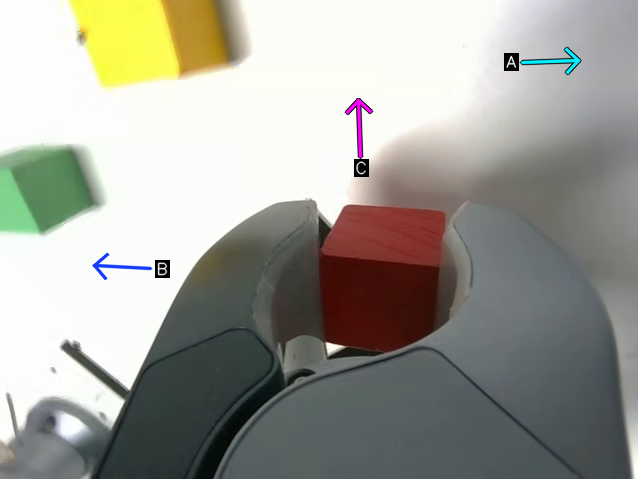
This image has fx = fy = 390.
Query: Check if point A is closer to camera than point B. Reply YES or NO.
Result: YES
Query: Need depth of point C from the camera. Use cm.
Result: 17
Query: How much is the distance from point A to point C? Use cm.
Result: 9
